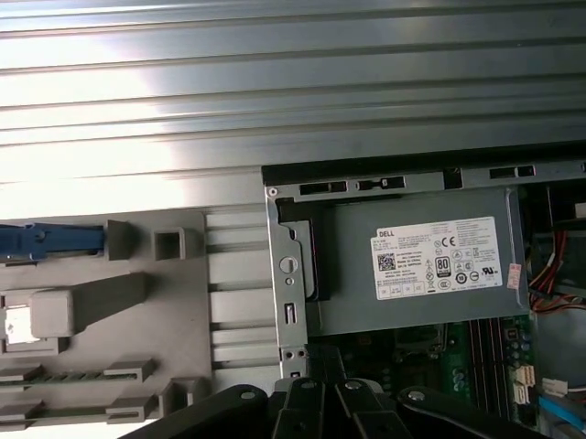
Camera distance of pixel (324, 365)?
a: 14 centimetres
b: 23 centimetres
a
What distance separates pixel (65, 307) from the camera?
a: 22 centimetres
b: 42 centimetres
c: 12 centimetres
a
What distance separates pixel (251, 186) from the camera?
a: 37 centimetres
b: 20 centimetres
a
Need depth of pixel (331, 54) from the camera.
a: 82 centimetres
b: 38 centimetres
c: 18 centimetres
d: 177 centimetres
b
